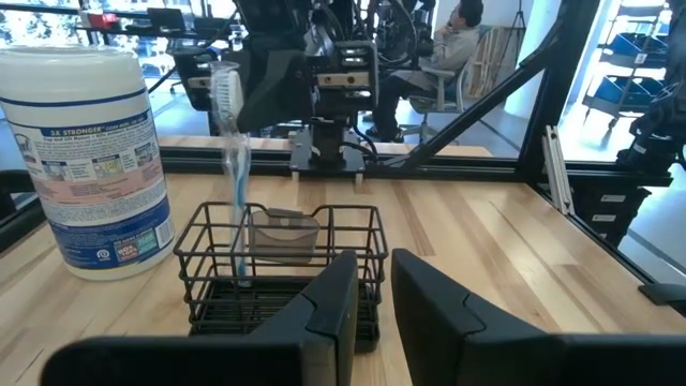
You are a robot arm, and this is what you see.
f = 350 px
The surface at (500, 316) sits 2.5 in from the camera.
Looking at the surface at (198, 93) and the surface at (442, 45), what sits nearer the lens is the surface at (198, 93).
The surface at (402, 235) and the surface at (500, 316) sit about 15.4 in from each other.
The 3D distance between the surface at (442, 84) and the surface at (668, 283) comes to 89.2 in.
Between the surface at (647, 84) and the surface at (198, 93), the distance is 180.0 in.
Seen from the camera, the surface at (647, 84) lies at a depth of 135.8 in.
